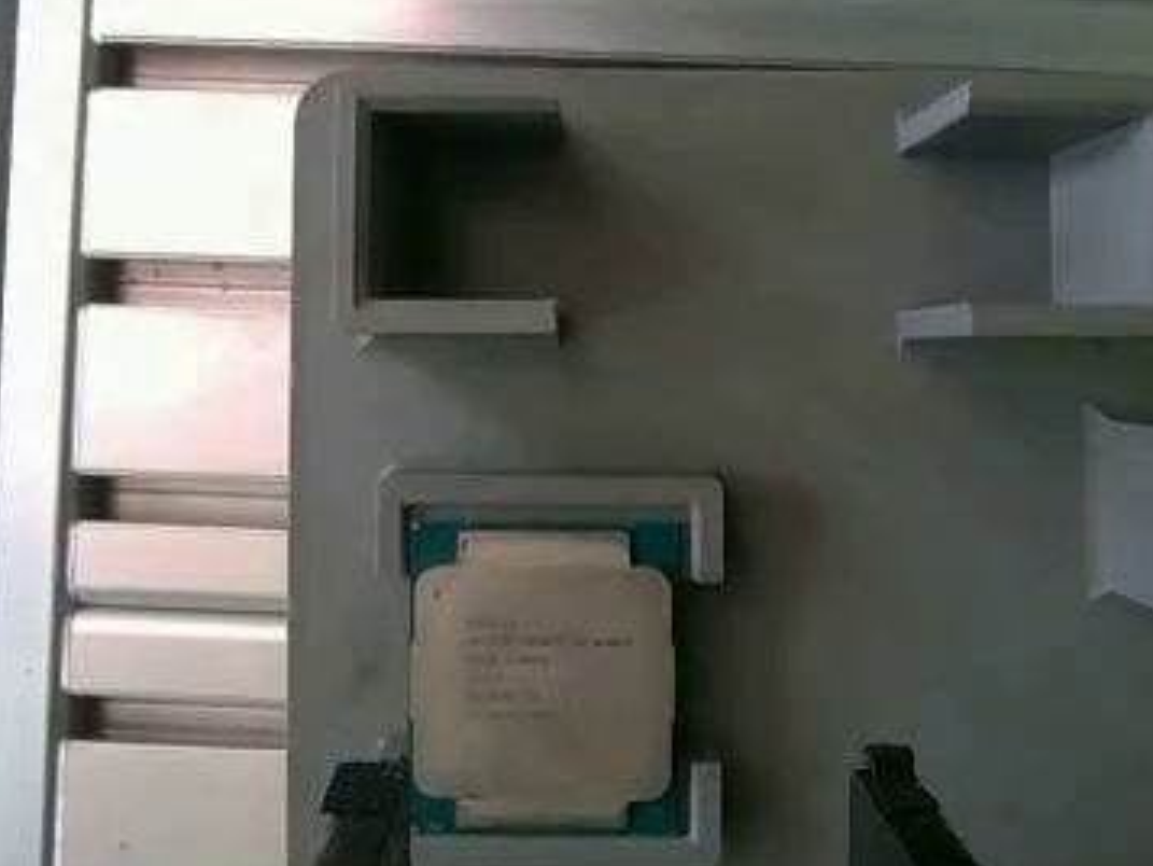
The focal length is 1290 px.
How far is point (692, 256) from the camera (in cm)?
22.8
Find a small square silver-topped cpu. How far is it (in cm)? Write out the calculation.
Location: (540, 680)
Opposite edges: (542, 534), (542, 825)
Size in pixels = 825 - 534 = 291 px
Actual size: about 4.9 cm
Distance = focal length * actual size / size in pixels = 1290 * 4.9 / 291 = 21.7 cm
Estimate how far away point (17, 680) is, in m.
0.23
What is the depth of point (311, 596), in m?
0.23
